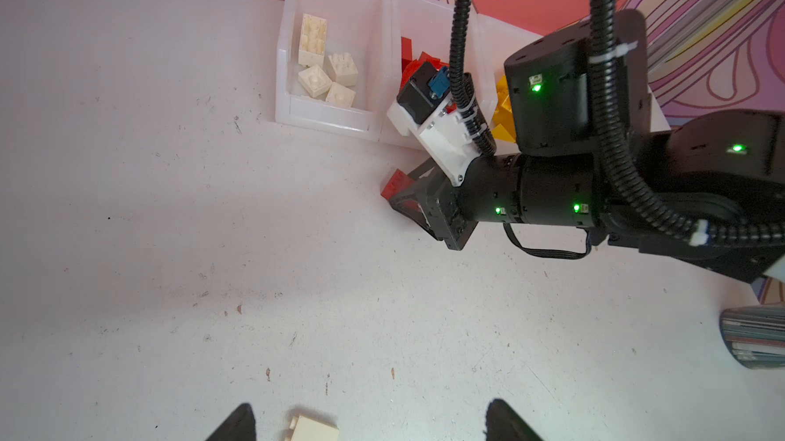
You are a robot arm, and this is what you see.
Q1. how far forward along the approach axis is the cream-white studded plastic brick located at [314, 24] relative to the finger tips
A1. 411 mm

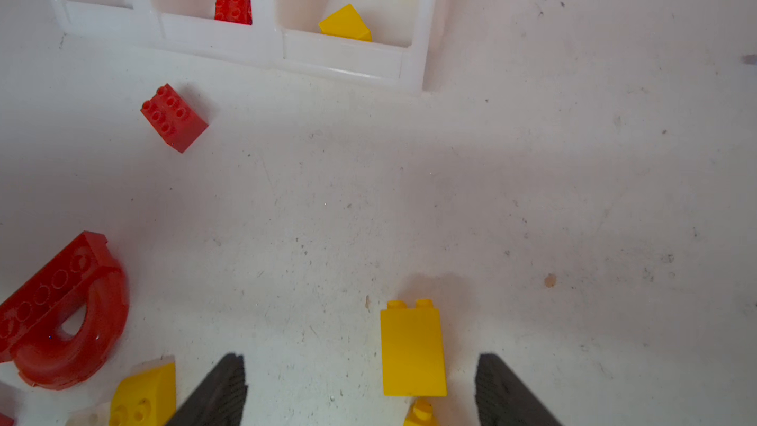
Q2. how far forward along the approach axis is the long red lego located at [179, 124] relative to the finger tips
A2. 215 mm

